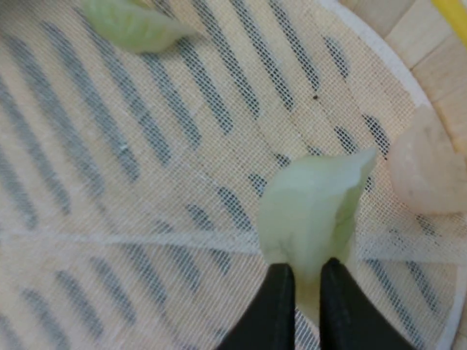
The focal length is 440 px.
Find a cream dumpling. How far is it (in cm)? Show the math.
Pixel: (429, 175)
Edge pixels: (395, 193), (458, 153)
Apparent size = sqrt((458 - 395)^2 + (193 - 153)^2) = 75 px
Actual size ≈ 3.0 cm
Distance from the camera = focal length * actual size / apparent size = 440 * 3.0 / 75 = 17.6 cm
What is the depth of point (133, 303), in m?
0.17
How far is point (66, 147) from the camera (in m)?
0.16
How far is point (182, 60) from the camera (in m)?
0.17
